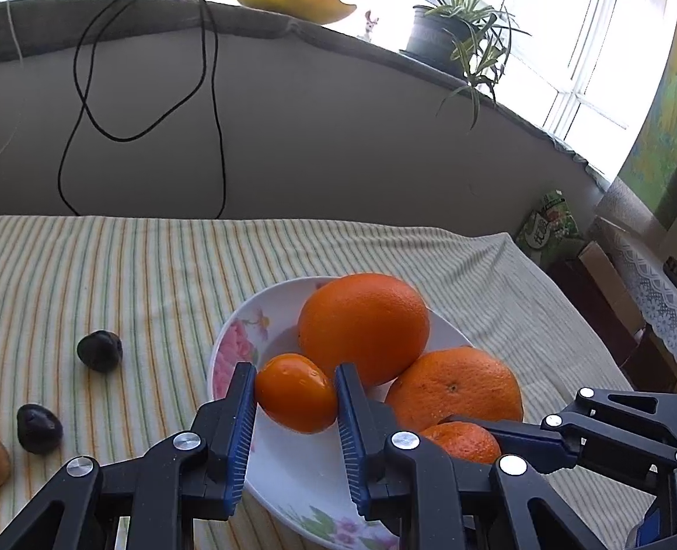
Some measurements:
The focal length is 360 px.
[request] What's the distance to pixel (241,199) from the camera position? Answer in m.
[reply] 0.515 m.
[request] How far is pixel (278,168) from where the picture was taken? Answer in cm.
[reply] 50.6 cm.
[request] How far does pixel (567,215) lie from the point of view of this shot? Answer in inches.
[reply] 30.8 in.
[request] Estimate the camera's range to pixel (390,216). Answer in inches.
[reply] 25.9 in.
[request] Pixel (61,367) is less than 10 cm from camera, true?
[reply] No.
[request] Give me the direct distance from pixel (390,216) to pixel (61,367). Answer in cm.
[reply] 59.0 cm.
